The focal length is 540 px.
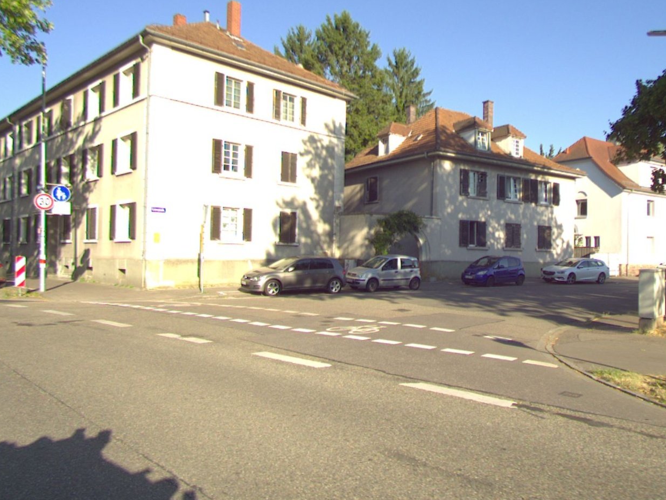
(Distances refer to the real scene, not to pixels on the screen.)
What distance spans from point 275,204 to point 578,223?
27.6 metres

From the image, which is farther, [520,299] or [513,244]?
[513,244]

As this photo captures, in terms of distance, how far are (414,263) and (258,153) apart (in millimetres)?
8698

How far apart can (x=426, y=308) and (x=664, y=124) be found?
24.9ft

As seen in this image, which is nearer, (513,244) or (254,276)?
(254,276)

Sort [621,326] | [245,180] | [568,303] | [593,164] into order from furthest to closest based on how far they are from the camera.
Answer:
[593,164]
[245,180]
[568,303]
[621,326]

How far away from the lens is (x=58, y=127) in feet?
99.9

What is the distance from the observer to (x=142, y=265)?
22.0 metres

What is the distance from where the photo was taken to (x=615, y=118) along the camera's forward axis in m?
13.0

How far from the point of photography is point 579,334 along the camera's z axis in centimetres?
1034

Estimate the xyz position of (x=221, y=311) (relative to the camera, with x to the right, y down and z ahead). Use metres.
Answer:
(-2.72, 1.47, 13.75)

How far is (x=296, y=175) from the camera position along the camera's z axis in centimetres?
2664

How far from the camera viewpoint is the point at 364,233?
27.0 m

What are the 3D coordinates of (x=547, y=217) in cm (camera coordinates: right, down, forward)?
(1423, -206, 3421)

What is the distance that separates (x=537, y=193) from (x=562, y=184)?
2.38 m

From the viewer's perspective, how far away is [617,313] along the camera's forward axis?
13274mm

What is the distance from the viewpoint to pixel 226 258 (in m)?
24.2

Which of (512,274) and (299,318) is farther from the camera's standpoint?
(512,274)

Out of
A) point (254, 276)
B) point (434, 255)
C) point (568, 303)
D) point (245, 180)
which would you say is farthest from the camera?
point (434, 255)

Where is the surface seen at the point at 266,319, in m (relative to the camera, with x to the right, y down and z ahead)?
(-1.40, 1.47, 11.97)

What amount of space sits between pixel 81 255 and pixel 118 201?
16.3 feet

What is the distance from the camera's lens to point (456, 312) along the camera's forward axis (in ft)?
45.5

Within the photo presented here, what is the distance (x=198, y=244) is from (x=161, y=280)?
82.0 inches
